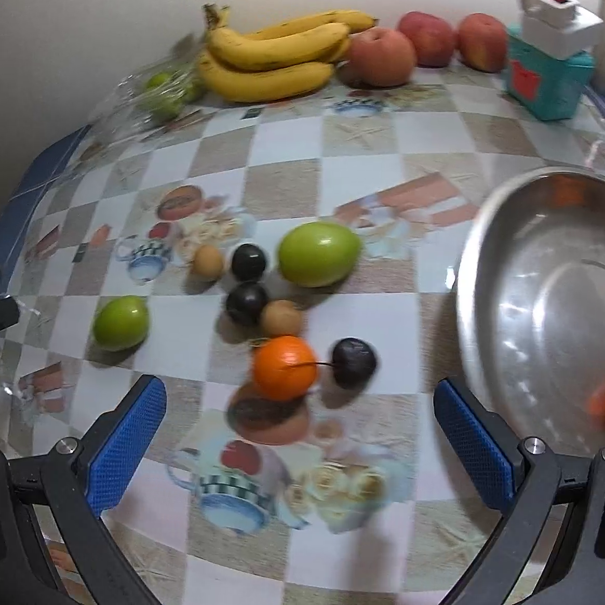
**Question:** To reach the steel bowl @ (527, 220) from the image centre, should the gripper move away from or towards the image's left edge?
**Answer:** away from

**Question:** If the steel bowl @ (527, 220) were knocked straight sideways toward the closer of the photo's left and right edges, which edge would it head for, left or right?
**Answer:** right

